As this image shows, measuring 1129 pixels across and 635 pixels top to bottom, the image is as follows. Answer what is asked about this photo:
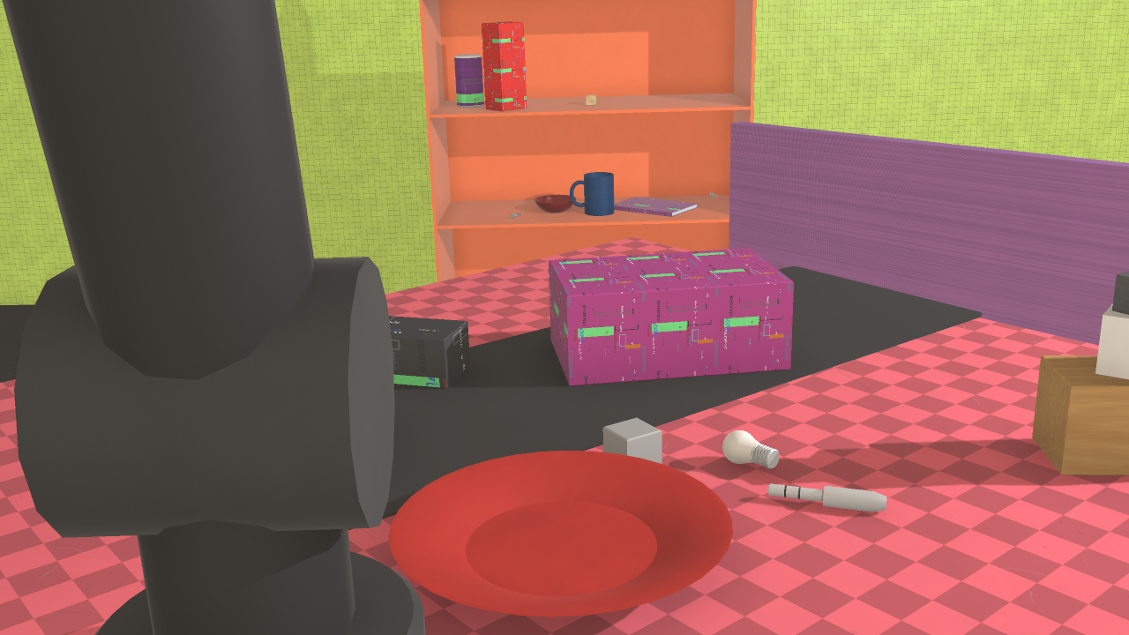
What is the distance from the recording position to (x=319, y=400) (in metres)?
0.36

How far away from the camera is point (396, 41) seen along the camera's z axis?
145.76 inches

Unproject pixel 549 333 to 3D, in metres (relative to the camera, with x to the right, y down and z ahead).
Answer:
(-0.012, 0.013, 0.887)

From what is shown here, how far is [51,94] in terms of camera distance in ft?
1.04

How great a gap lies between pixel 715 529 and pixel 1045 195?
2.088 feet

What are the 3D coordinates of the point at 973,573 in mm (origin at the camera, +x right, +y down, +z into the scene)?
(195, 122, 525)

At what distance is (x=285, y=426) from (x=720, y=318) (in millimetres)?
460

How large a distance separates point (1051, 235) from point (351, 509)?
838 millimetres

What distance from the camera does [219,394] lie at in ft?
1.18

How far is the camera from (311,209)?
387.9cm

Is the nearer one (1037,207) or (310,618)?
(310,618)

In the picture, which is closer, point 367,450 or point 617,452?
point 367,450

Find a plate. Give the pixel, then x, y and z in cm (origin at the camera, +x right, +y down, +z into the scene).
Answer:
(560,534), at (-0.2, 11.1, 56.5)

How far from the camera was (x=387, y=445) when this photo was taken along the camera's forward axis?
437 mm

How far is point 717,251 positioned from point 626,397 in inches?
6.69

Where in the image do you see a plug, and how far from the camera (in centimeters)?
[833,496], 58.7 centimeters

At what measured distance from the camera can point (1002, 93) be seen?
3724mm

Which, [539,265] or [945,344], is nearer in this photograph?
[945,344]

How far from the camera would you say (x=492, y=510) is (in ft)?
1.93
